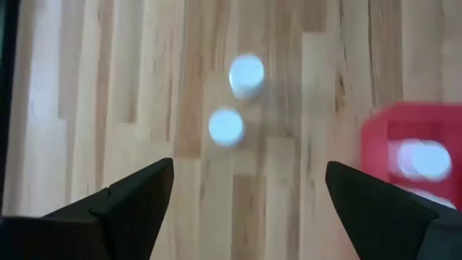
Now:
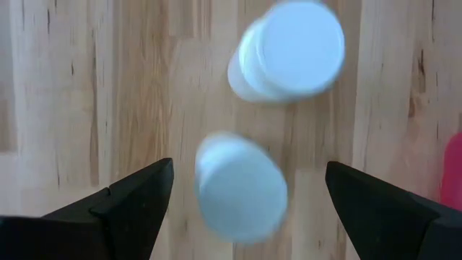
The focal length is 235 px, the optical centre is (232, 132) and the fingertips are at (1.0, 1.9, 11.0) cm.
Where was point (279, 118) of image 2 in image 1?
[258, 110]
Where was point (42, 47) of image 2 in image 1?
[151, 77]
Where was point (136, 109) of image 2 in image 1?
[187, 106]
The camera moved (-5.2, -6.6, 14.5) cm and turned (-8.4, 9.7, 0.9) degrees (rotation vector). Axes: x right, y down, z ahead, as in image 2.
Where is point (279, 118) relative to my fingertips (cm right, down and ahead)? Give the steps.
In image 1: (258, 110)
Lens distortion: small
With the camera's turn undone = (258, 110) rotated by (8.4, -9.7, -0.9) degrees = (218, 74)
Shift in x = 218 - 279 = -61 px
Pixels from centre = 218 - 232 = -14 px
Depth = (focal length × move right - pixels from centre × move ahead) / shift = (235 × (-5.2) - (-14) × 14.5) / (-61) = (-1222 - (-203)) / (-61) = -1019 / (-61) = 16.7 cm
Right of the camera = (x - centre x) × depth / focal length = (279 - 232) × 16.7 / 235 = 3.3 cm
Down from the camera = (y - centre y) × depth / focal length = (118 - 132) × 16.7 / 235 = -1.0 cm
From the fingertips = (right, down, depth) - fingertips = (3.3, -1.0, 16.7) - (1.0, 1.9, 11.0) = (2.3, -2.9, 5.7) cm
Would closing now pinch that exact spot? no
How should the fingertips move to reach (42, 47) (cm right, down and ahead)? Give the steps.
In image 1: (151, 77)
Lens distortion: small
With the camera's turn undone = (151, 77) rotated by (8.4, -9.7, -0.9) degrees = (96, 35)
Shift in x = 96 - 42 = 54 px
Pixels from centre = 96 - 232 = -136 px
Depth = (focal length × move right - pixels from centre × move ahead) / shift = (235 × (-5.2) - (-136) × 14.5) / 54 = (-1222 - (-1972)) / 54 = 750 / 54 = 13.9 cm
Right of the camera ≈ -11.4 cm
Down from the camera ≈ -5.1 cm
From the fingertips = (right, down, depth) - fingertips = (-11.4, -5.1, 13.9) - (1.0, 1.9, 11.0) = (-12.4, -7.0, 2.9) cm
Would closing now pinch that exact spot? no
